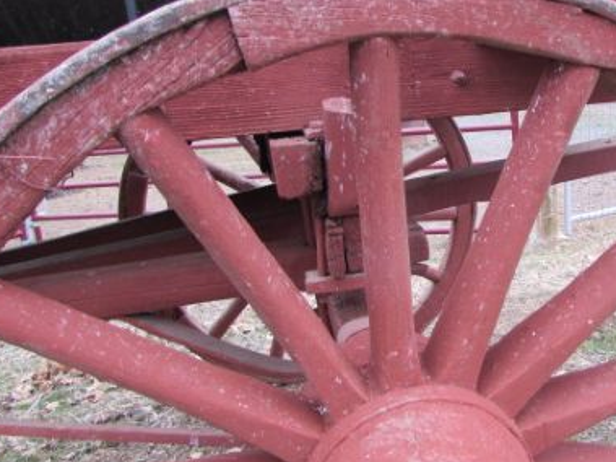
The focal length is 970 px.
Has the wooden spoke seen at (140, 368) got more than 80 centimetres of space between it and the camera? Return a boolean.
true

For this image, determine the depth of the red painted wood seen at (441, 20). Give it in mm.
1098 millimetres

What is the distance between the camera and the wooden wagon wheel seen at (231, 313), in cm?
252.8 centimetres

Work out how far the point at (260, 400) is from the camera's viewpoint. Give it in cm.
119.5 centimetres

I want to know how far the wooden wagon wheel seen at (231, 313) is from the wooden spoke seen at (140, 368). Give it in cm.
140.5 centimetres

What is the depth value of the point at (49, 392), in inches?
110.2 inches

